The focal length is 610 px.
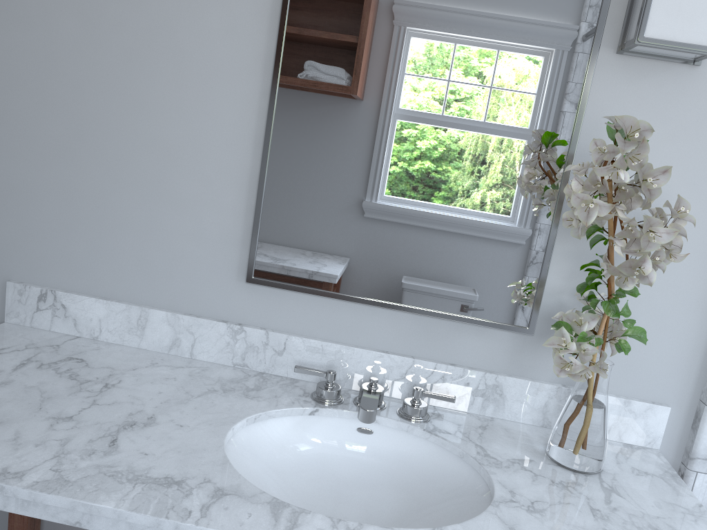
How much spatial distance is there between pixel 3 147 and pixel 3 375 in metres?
0.58

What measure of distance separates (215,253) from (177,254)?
3.9 inches

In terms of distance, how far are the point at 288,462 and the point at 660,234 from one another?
2.85 ft

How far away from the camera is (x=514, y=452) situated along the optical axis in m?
1.32

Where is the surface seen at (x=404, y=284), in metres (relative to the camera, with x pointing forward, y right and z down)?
(1.44, 0.12, 0.05)

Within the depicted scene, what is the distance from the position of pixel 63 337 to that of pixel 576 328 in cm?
122

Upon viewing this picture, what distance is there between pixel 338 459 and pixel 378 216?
562 mm

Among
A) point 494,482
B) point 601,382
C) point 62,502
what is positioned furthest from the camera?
point 601,382

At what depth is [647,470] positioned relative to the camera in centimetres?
134

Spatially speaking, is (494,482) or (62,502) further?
(494,482)

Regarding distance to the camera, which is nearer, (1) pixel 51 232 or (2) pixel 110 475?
(2) pixel 110 475

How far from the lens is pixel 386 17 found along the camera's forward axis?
1336mm

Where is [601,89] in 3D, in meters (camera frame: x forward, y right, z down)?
(1.34, 0.54, -0.38)

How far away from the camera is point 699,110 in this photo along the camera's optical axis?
1327 mm

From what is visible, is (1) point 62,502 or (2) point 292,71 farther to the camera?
(2) point 292,71

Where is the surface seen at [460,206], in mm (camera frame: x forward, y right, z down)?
(1393, 244, -133)

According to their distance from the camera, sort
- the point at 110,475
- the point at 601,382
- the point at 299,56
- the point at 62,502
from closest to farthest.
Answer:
1. the point at 62,502
2. the point at 110,475
3. the point at 601,382
4. the point at 299,56

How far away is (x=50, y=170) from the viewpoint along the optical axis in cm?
151

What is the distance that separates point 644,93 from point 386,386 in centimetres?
88

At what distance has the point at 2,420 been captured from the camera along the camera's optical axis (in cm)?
112

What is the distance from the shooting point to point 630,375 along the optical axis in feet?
4.75

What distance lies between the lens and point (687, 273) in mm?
1391

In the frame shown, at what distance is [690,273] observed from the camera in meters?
1.39
